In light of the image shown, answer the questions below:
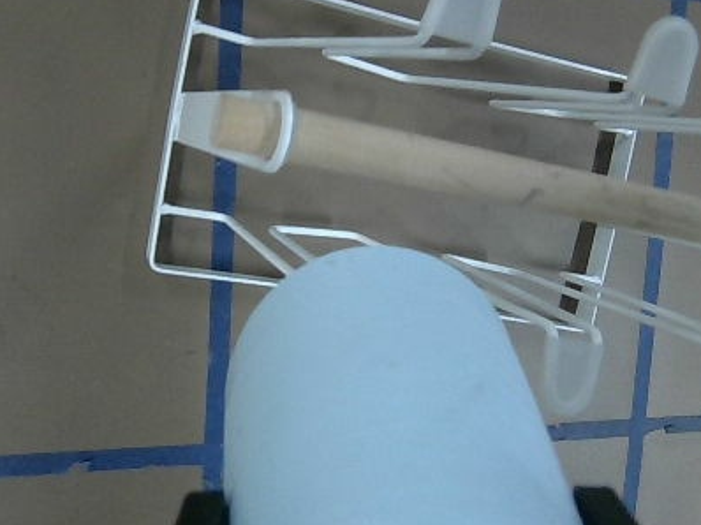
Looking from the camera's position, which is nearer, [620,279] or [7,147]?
[7,147]

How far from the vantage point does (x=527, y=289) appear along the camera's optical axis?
1.388 ft

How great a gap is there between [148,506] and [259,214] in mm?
143

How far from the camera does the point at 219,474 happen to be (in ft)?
1.263

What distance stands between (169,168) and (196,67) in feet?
0.147

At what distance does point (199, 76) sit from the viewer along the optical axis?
35.1cm

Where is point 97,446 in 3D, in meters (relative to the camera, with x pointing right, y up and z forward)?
(-0.112, -0.081, 0.364)

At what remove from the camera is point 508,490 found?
0.400 ft

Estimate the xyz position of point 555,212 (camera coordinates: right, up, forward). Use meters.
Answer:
(0.055, 0.014, 0.221)

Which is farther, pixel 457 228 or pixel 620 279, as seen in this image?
pixel 620 279

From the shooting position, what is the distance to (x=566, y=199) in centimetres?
21.8

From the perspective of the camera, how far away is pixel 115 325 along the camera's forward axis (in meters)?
0.358

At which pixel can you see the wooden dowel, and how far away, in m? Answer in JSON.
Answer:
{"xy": [562, 187], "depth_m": 0.217}

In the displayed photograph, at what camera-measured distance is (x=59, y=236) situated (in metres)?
0.344

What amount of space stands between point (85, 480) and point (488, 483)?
11.30 inches

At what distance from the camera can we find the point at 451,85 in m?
0.382

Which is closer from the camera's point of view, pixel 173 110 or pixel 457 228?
pixel 173 110

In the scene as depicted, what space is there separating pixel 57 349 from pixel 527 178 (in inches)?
8.99
